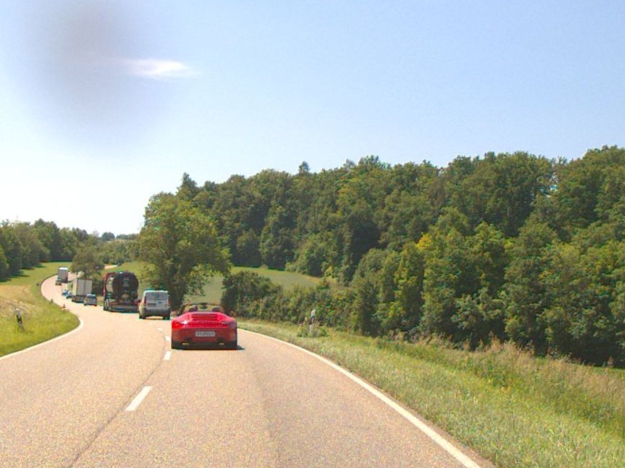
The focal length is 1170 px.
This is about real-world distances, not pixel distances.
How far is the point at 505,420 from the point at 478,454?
211cm

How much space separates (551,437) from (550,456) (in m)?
1.67

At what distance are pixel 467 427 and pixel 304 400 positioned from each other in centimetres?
447

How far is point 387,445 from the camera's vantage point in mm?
11977

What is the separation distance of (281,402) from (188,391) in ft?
7.99

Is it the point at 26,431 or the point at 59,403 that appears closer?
the point at 26,431

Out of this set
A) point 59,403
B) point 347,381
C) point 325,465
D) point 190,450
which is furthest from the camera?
point 347,381

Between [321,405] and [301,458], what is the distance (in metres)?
5.40

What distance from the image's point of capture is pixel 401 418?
14.6m

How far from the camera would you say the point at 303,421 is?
1418 cm

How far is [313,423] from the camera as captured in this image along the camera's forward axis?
45.4 ft

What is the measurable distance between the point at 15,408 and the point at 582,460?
826 cm

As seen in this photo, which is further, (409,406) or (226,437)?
(409,406)

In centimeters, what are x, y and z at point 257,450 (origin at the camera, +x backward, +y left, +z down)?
(-1140, 53, 202)

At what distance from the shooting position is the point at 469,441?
12.1 m

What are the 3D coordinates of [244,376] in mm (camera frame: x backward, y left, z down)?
(-21739, 1257, 2531)

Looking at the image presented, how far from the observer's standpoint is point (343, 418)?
14.7 m

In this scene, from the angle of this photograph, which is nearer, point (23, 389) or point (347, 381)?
point (23, 389)

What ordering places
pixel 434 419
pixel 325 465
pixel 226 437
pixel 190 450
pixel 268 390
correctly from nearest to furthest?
pixel 325 465 < pixel 190 450 < pixel 226 437 < pixel 434 419 < pixel 268 390

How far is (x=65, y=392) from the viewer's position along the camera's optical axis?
17932 mm

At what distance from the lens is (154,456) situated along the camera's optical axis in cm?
1090

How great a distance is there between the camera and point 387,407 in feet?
52.7

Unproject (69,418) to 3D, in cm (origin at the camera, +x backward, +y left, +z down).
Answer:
(-1433, 299, 216)
